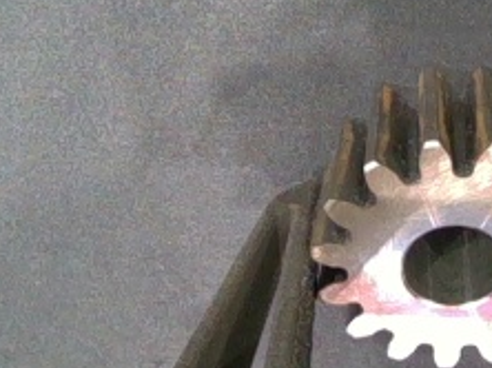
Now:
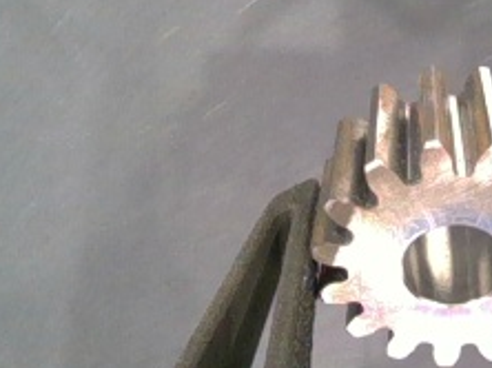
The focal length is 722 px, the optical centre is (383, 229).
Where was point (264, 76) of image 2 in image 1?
out of view
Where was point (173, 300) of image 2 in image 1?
[142, 297]
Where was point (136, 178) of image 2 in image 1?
[123, 91]
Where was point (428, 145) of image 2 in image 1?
moved
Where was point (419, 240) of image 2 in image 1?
moved
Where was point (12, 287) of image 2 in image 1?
out of view
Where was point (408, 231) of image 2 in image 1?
moved
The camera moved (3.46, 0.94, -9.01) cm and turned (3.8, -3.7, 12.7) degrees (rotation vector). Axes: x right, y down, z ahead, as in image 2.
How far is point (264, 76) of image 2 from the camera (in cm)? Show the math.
Match in image 1: out of view, so can't triangulate
Depth ≈ 19.9 cm
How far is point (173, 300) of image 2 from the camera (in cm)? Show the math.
Match in image 1: (142, 297)
Lens distortion: small
With the camera's turn undone = (142, 297) rotated by (-3.8, 3.7, -12.7) degrees = (216, 390)
Parallax in y = 390 - 300 = 90 px
Pixels from centre = 390 - 229 = 161 px
Depth = (focal length * move down - pixels from centre * move ahead) / parallax = (722 * 0.94 - 161 * (-9.01)) / 90 = (678.68 - (-1450.61)) / 90 = 2129.29 / 90 = 23.7 cm
